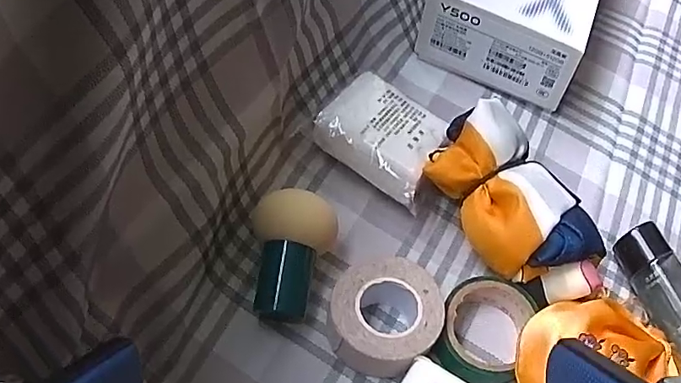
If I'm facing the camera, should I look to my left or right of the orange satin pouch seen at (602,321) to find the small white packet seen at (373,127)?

right

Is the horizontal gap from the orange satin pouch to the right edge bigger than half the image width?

no

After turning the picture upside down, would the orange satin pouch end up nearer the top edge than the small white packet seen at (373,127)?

yes

